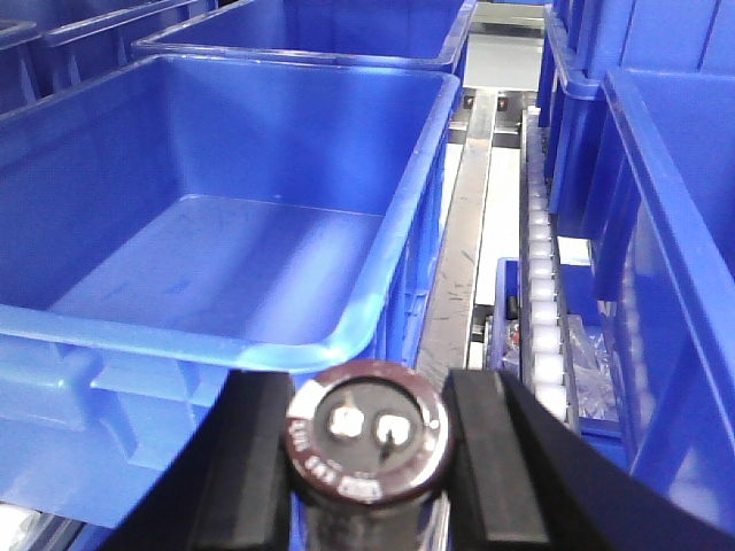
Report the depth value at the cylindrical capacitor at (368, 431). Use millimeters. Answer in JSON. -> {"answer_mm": 93}
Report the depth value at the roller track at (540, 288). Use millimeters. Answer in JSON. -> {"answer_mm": 560}
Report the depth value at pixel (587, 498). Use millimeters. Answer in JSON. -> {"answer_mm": 73}
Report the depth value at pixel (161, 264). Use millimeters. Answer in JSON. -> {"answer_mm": 561}
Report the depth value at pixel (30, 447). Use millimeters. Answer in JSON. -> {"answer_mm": 278}
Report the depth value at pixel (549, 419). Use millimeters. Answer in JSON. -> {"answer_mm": 93}
